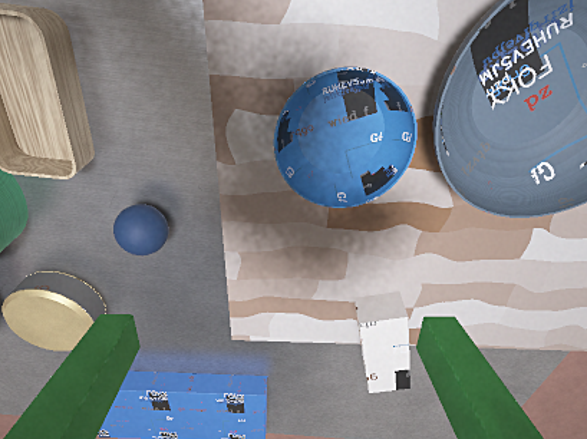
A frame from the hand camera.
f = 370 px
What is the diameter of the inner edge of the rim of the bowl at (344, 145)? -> 93 millimeters.
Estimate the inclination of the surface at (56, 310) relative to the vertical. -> 89 degrees.
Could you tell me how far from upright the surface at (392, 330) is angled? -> 90 degrees.
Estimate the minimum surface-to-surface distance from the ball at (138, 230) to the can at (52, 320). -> 86 millimeters.
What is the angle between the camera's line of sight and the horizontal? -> 59 degrees.
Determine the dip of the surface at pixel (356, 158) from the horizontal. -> 1 degree.
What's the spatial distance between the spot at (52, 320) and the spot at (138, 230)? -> 152 millimeters.
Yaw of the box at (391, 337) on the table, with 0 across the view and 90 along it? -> 78 degrees.
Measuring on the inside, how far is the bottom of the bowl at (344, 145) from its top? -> 26 millimeters.
